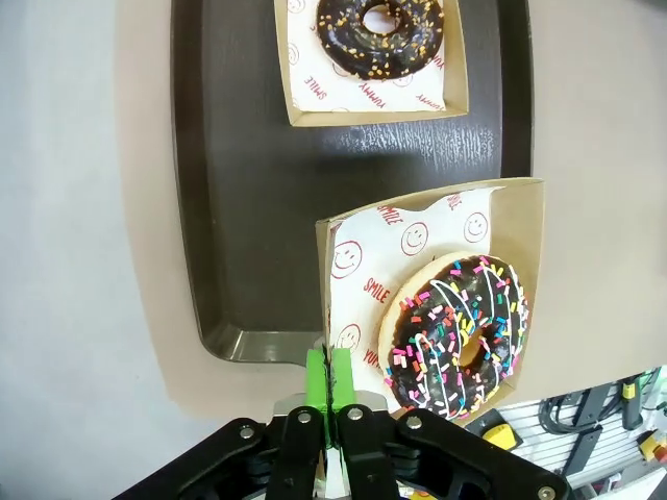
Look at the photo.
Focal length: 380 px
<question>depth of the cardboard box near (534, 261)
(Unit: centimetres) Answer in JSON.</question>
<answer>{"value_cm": 18.8}</answer>
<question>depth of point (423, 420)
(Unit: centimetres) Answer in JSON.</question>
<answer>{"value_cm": 9.9}</answer>
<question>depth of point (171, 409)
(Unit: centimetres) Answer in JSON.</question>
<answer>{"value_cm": 39.0}</answer>
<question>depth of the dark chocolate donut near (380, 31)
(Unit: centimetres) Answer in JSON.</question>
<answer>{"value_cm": 23.6}</answer>
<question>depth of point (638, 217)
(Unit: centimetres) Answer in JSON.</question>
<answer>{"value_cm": 31.5}</answer>
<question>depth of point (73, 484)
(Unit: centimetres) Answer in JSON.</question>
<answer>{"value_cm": 54.0}</answer>
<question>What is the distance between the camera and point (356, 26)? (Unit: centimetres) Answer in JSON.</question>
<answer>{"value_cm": 23.0}</answer>
